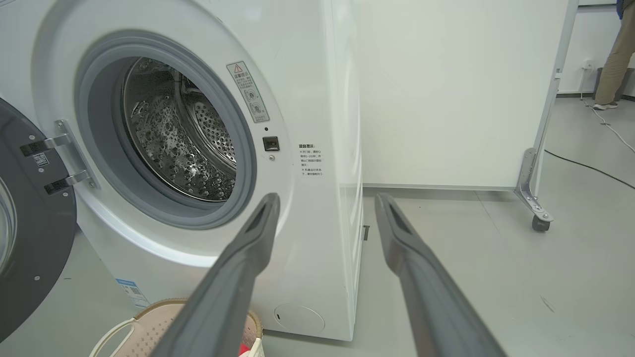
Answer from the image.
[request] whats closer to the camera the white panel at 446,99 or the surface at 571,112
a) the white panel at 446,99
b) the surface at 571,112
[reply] a
